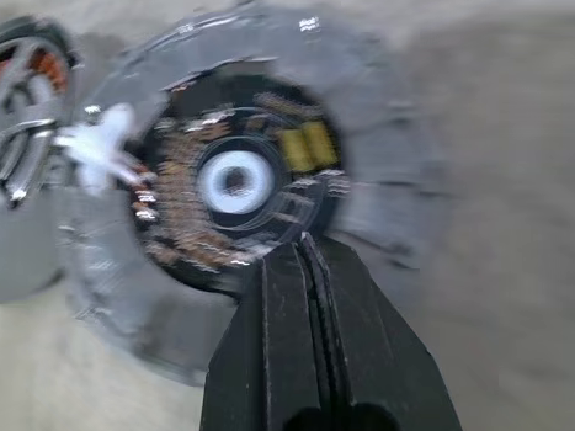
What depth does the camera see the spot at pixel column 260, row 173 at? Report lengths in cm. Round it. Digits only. 12
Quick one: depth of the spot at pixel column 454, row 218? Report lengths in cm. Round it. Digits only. 11
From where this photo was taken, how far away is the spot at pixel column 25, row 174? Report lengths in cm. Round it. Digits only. 14
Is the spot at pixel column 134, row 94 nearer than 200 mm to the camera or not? Yes
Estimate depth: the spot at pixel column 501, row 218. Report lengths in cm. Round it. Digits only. 11
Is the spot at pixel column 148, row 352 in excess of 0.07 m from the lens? Yes
